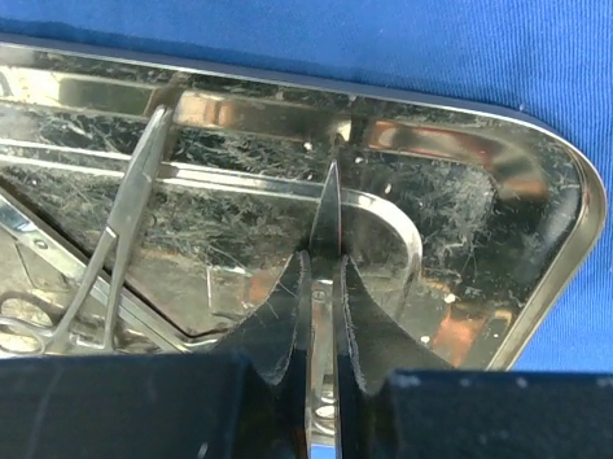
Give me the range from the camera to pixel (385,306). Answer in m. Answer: ~0.160 metres.
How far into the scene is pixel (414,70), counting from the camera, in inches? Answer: ~4.0 inches.
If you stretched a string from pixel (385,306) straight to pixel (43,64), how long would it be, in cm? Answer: ~11.2 centimetres.
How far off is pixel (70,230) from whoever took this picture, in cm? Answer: ~15.1 centimetres.
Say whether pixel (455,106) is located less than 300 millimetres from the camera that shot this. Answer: Yes.
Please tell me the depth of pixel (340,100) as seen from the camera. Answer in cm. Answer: ~10.7 centimetres.
